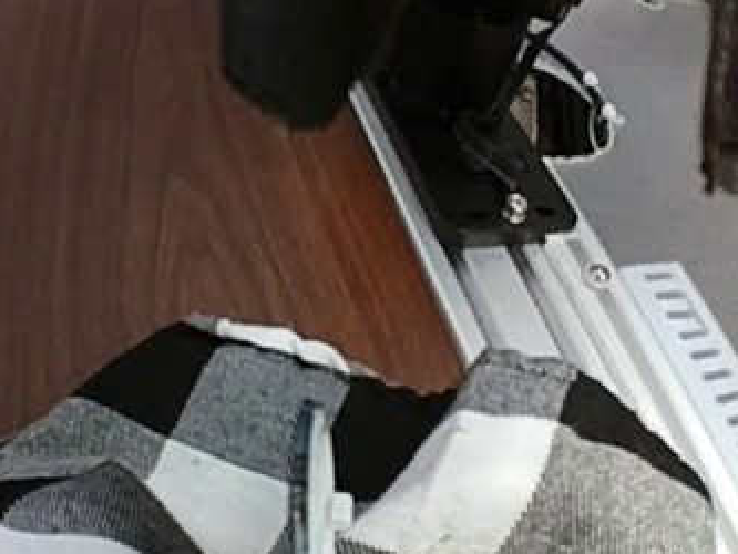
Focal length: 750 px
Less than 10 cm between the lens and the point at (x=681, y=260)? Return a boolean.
false
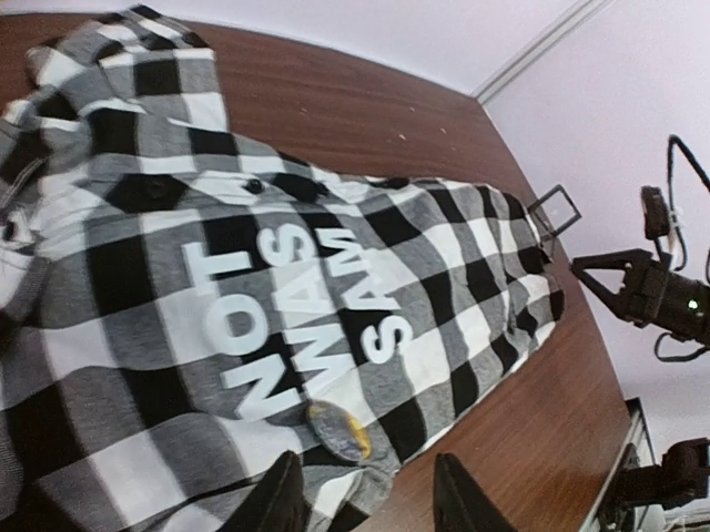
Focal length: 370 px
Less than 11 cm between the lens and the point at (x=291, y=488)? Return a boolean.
true
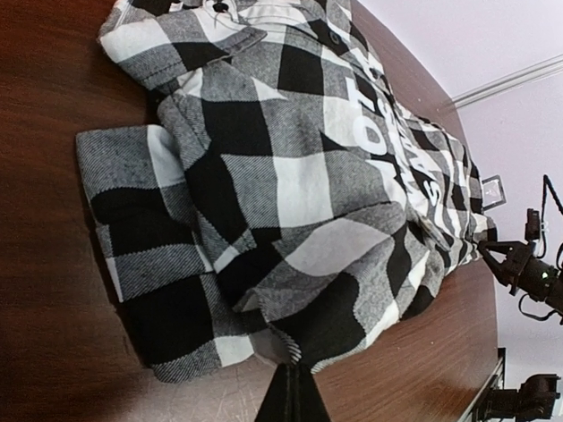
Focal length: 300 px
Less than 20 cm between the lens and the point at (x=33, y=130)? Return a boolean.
true
